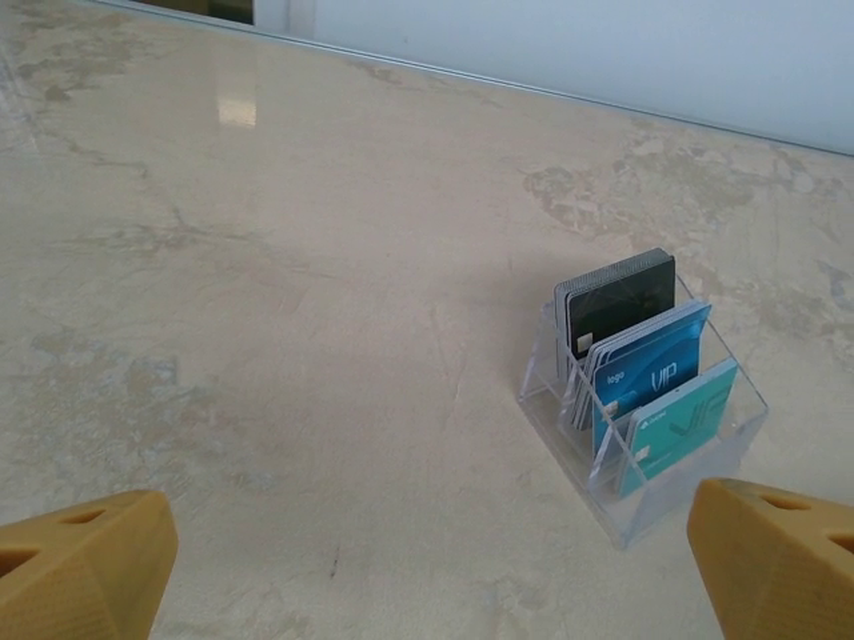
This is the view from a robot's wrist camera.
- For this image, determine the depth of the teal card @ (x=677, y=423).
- Approx. 0.272 metres
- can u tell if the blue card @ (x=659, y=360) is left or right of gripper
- Right
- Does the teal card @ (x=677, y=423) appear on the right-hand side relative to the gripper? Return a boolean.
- True
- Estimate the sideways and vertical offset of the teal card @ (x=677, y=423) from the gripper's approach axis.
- Right: 0.133 metres and down: 0.098 metres
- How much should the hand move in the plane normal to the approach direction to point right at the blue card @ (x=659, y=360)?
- Right: 0.125 metres and down: 0.071 metres
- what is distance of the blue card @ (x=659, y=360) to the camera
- Approx. 0.277 metres
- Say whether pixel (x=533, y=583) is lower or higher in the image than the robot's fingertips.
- Lower
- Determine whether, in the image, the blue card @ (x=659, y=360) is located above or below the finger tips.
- Above
